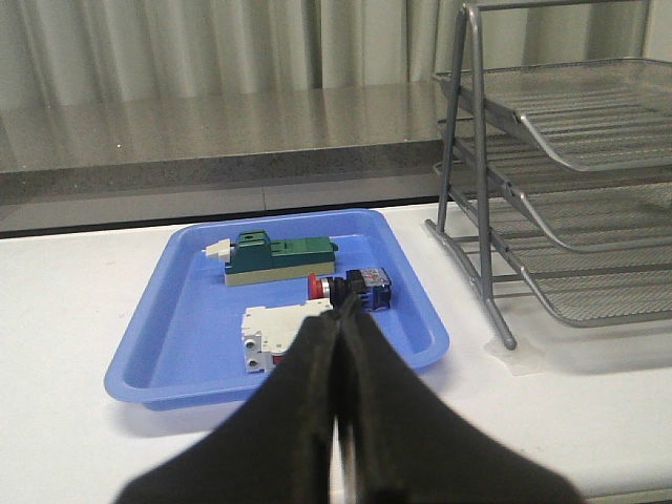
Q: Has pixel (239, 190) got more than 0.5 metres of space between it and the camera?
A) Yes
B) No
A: A
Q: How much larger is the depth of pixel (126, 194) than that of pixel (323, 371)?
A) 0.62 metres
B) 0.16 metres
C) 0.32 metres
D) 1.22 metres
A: A
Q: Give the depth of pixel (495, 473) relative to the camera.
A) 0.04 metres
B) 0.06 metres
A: B
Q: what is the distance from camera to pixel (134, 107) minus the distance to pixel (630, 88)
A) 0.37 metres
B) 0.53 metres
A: B
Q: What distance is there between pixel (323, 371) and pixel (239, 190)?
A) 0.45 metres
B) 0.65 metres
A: B
